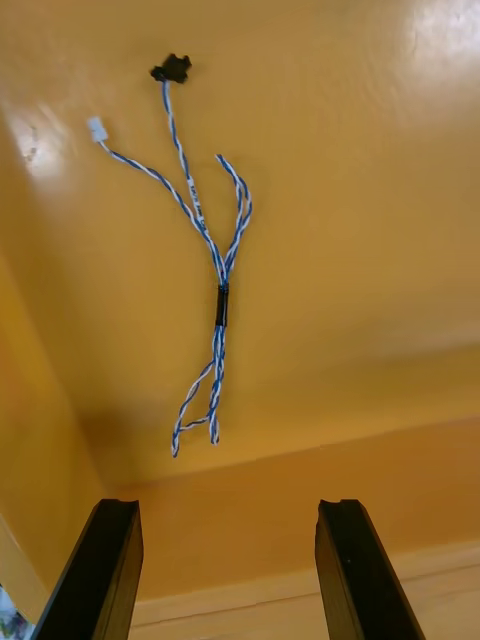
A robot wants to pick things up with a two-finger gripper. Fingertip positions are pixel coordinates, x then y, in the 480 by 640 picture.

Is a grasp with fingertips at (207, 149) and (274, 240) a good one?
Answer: No

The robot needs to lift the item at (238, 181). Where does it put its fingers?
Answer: [[189, 212], [296, 180]]

